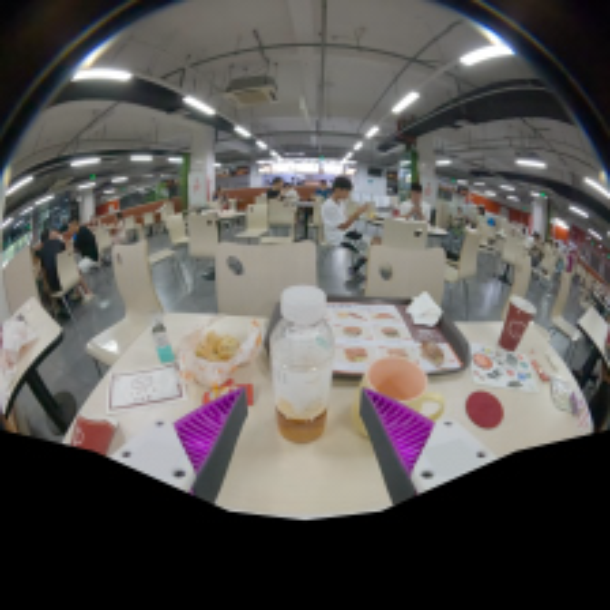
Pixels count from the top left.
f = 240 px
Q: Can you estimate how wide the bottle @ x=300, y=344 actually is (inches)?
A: I'd estimate 2.2 inches.
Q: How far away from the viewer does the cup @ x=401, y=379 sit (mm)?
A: Estimated at 308 millimetres.
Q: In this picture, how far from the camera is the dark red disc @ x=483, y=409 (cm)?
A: Close to 29.1 centimetres.
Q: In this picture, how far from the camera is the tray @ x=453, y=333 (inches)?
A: Its depth is about 18.3 inches.
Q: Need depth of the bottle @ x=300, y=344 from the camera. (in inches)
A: That's 8.5 inches.
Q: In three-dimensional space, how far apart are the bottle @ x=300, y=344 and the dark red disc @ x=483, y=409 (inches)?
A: approx 14.0 inches
